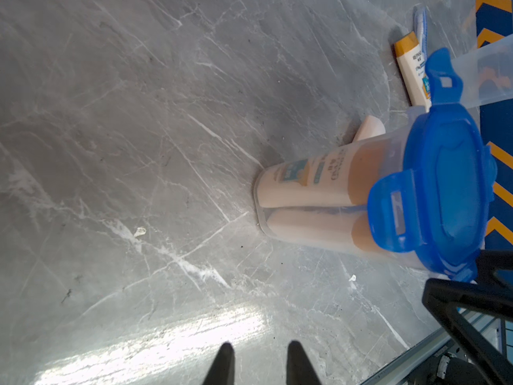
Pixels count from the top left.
To line up with the filled cup at [322, 194], the gripper must shift right.
The forward distance from the fingertips along the gripper's axis to the filled cup at [322, 194] is 9.8 cm.
Relative to where the jaws point in the wrist view, the filled cup at [322, 194] is 1.5 cm up.
